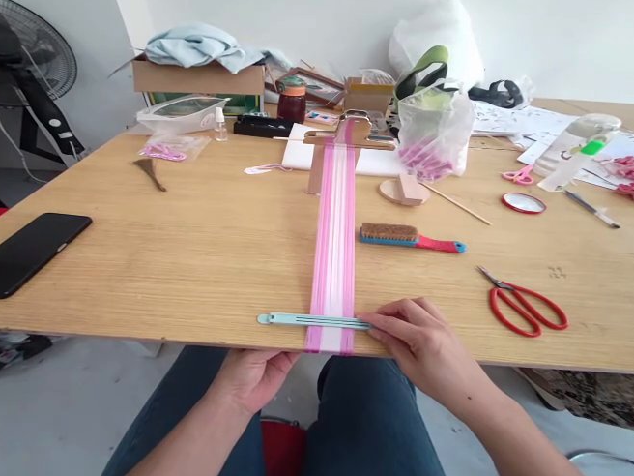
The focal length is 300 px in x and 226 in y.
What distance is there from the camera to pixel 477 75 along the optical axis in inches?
39.16

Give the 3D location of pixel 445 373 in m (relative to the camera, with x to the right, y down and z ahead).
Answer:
(0.109, 0.152, 0.295)

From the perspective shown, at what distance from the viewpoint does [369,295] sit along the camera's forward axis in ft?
1.35

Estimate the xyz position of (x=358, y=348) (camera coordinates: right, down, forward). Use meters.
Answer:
(0.043, 0.153, 0.355)

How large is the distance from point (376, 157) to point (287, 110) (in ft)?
1.05

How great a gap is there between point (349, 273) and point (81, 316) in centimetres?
31.7

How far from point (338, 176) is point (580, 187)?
580 millimetres

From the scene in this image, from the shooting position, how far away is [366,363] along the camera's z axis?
23.20 inches

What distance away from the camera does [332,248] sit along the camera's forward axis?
1.307ft

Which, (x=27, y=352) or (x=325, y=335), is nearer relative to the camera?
(x=325, y=335)

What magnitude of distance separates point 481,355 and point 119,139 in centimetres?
83.7

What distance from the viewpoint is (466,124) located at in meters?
0.53

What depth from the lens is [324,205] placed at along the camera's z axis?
16.55 inches

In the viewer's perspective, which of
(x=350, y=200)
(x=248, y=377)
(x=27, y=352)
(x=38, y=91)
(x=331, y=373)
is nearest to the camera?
(x=248, y=377)

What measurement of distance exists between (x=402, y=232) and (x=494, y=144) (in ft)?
1.91

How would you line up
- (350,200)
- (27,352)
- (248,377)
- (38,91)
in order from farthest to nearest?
1. (27,352)
2. (38,91)
3. (350,200)
4. (248,377)

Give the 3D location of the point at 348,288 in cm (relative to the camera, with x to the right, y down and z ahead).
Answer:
(3.7, 7.9, 38.2)

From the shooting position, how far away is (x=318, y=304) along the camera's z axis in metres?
0.37

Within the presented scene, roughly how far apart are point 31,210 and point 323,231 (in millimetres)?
463

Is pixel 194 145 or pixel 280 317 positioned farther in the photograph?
pixel 194 145

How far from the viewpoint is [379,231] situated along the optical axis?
456mm

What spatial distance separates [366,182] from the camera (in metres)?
0.60
